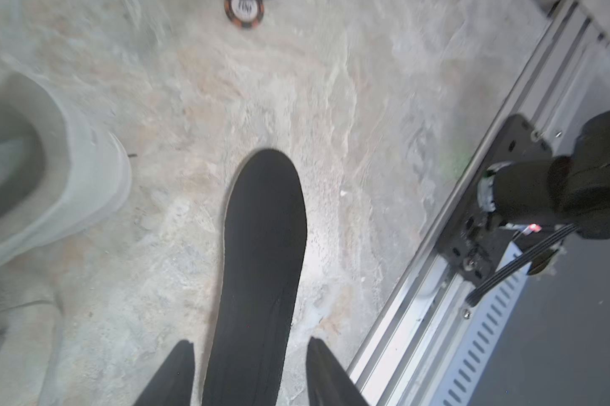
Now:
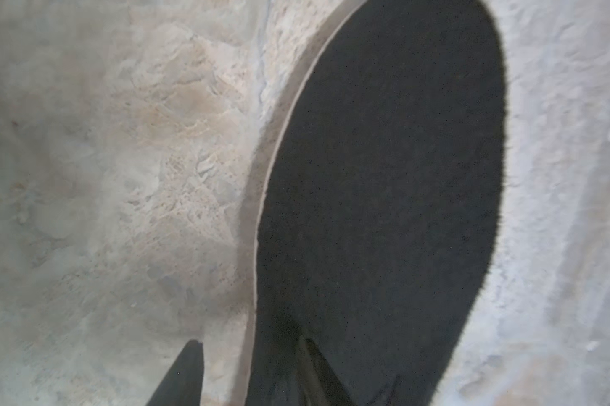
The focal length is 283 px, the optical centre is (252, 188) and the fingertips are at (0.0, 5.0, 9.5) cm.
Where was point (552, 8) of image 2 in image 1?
[311, 156]
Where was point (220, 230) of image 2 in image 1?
[210, 226]
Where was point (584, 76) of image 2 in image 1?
[326, 175]
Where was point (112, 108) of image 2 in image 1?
[175, 182]
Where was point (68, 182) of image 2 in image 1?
[155, 207]
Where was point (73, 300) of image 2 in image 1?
[149, 256]
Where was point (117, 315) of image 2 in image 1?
[166, 264]
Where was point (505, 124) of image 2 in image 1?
[304, 191]
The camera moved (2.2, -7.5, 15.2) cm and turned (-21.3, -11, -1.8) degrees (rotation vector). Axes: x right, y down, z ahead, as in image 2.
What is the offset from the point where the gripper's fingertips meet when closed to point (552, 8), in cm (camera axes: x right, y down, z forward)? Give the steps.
Same point in image 1: (311, 156)
Lens distortion: small
With the camera's turn undone = (311, 156) rotated by (21.3, 11, 1.8) degrees = (386, 36)
Disparity in x = 386 - 552 = -166 px
Pixels from centre = 386 - 252 = 134 px
Depth = (focal length * move right - pixels from centre * move ahead) / disparity = (283 * 2.2 - 134 * 15.2) / (-166) = (622.6 - 2036.8) / (-166) = -1414.2 / (-166) = 8.5 cm
Right of the camera: about 9.0 cm
Down from the camera: about -5.1 cm
From the fingertips = (right, down, depth) - fingertips = (9.0, -5.1, 8.5) - (0.0, 5.0, 9.5) = (9.0, -10.1, -1.0) cm
Would closing now pinch that exact spot? no
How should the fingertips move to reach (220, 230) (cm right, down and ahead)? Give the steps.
Same point in image 1: (210, 226)
Lens distortion: small
With the camera's turn undone = (210, 226) rotated by (21.3, 11, 1.8) degrees = (265, 119)
Disparity in y = 119 - 230 = -111 px
Pixels from centre = 119 - 188 = -69 px
Depth = (focal length * move down - pixels from centre * move ahead) / disparity = (283 * (-7.5) - (-69) * 15.2) / (-111) = (-2122.5 - (-1048.8)) / (-111) = -1073.7 / (-111) = 9.7 cm
Right of the camera = (x - centre x) * depth / focal length = (220 - 252) * 9.7 / 283 = -1.1 cm
Down from the camera = (y - centre y) * depth / focal length = (230 - 188) * 9.7 / 283 = 1.4 cm
From the fingertips = (right, down, depth) - fingertips = (-1.1, 1.4, 9.7) - (0.0, 5.0, 9.5) = (-1.1, -3.6, 0.2) cm
Would closing now pinch that exact spot? no
